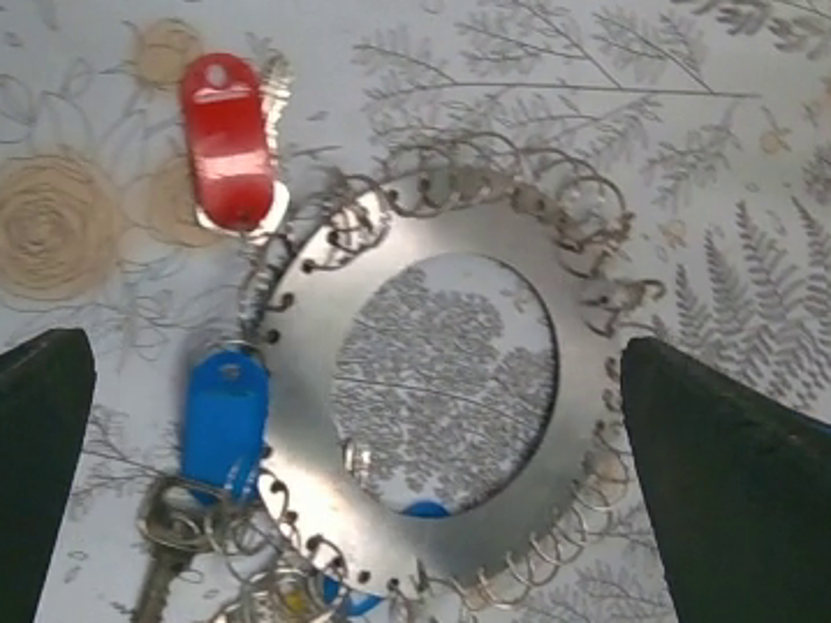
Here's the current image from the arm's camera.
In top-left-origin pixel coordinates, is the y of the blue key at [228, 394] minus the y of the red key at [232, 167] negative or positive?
Positive.
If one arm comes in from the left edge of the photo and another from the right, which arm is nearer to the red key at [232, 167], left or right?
Left.
